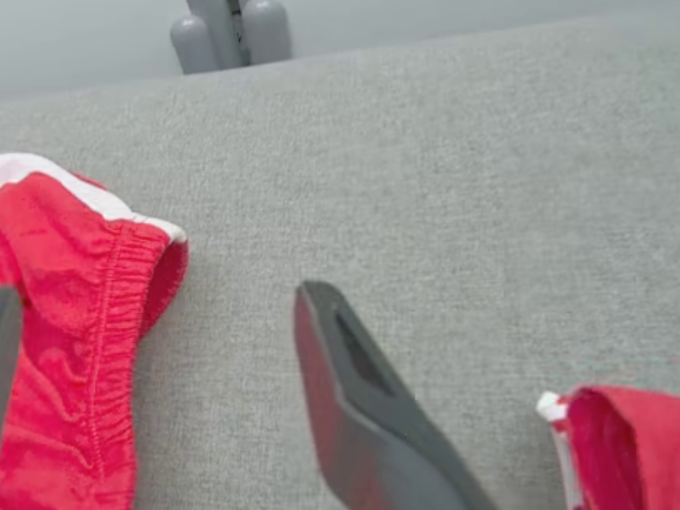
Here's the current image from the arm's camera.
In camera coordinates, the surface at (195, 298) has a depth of 27 centimetres.
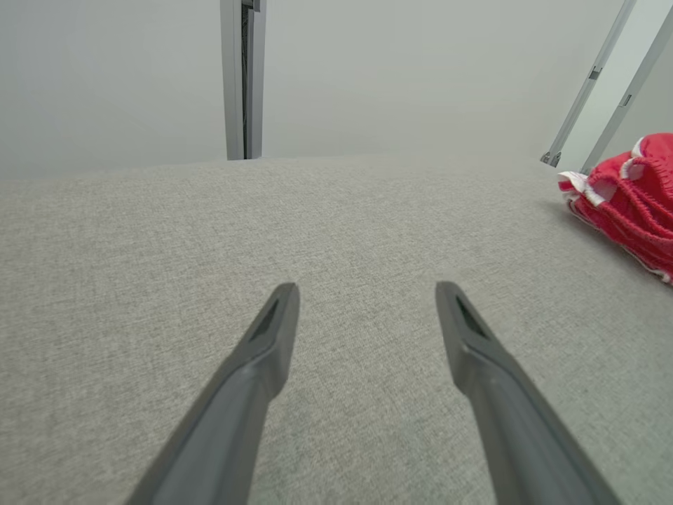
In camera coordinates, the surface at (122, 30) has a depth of 46 centimetres.
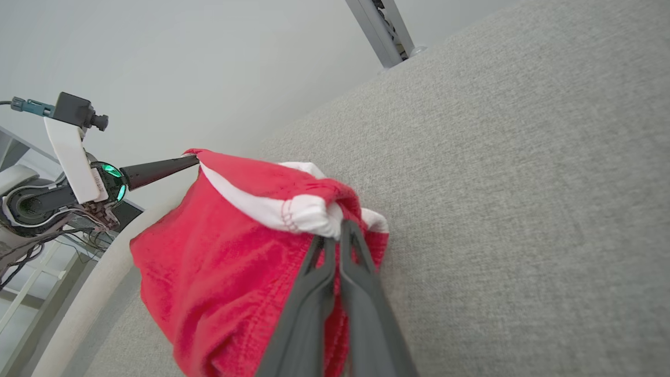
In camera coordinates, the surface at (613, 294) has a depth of 8 centimetres.
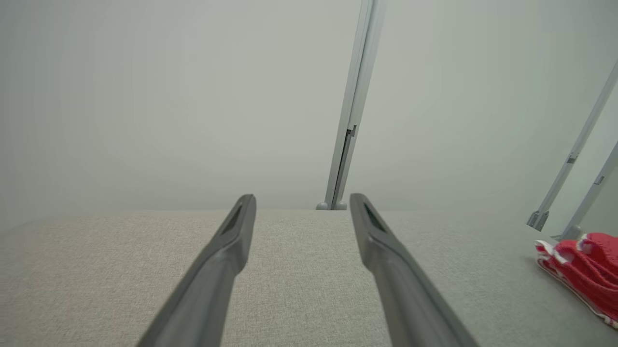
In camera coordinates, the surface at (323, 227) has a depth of 42 centimetres.
